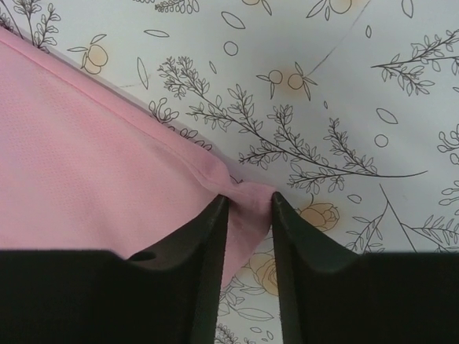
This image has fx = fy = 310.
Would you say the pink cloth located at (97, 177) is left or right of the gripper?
left
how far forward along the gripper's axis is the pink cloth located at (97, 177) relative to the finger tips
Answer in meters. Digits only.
0.011
